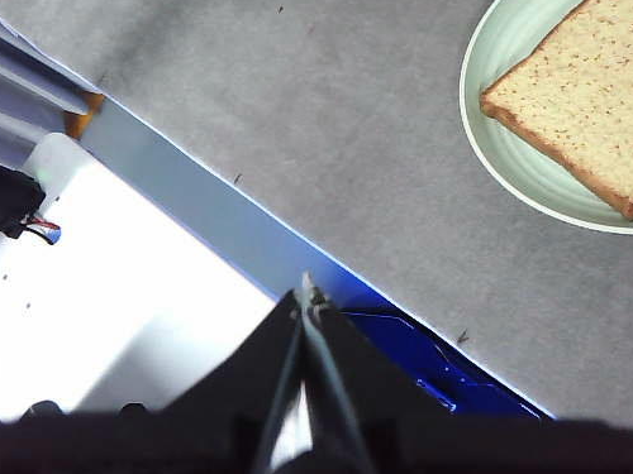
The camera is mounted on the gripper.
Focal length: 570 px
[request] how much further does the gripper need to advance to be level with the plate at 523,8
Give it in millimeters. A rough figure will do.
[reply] 281 millimetres
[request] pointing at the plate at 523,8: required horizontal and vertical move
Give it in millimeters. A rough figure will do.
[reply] 145 millimetres right; 50 millimetres up
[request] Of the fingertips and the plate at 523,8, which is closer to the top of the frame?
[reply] the plate at 523,8
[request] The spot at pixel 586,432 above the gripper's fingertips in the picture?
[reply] no
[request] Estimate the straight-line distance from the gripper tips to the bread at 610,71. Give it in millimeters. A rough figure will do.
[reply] 286 millimetres
